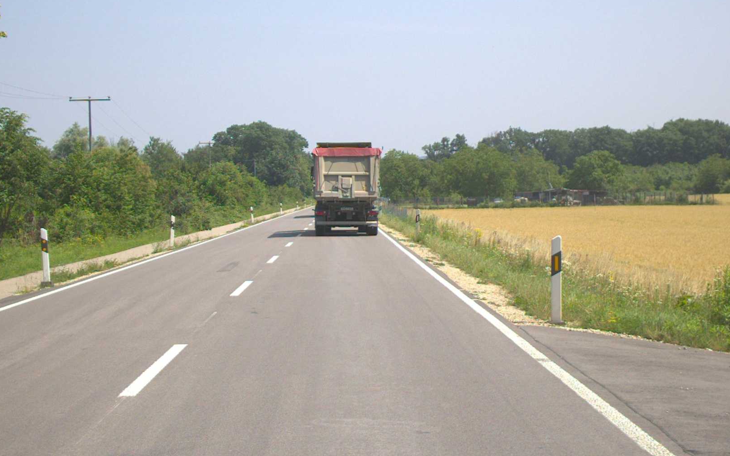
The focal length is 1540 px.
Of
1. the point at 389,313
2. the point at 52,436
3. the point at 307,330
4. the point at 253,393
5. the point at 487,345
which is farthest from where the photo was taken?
the point at 389,313

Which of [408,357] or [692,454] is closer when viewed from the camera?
[692,454]

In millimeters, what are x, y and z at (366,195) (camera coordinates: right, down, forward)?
(55, -1213, 58291)

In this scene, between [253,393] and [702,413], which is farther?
[253,393]

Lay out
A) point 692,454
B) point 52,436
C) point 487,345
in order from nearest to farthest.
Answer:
point 692,454 < point 52,436 < point 487,345

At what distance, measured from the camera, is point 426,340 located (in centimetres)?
1610

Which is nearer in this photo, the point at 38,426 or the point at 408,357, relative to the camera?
the point at 38,426

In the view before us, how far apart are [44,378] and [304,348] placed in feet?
9.75

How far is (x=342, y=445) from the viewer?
9383 millimetres

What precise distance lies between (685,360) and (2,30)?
25113 mm

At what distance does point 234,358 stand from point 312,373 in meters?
1.46

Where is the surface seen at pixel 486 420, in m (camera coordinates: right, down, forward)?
(0.82, 1.30, 10.48)

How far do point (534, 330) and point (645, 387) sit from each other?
5.11 meters

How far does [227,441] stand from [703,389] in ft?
15.4

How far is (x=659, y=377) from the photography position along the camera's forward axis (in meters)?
13.1

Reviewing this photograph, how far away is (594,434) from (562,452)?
2.46 feet

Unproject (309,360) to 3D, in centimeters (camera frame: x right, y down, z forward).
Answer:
(-51, 122, 1433)

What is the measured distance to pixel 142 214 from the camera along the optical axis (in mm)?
66979

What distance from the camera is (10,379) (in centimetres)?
1317

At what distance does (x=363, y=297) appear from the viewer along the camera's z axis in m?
23.1

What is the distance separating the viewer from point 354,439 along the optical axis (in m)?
9.60

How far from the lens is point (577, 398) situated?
1165 centimetres

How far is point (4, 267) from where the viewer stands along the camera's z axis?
38.2 metres
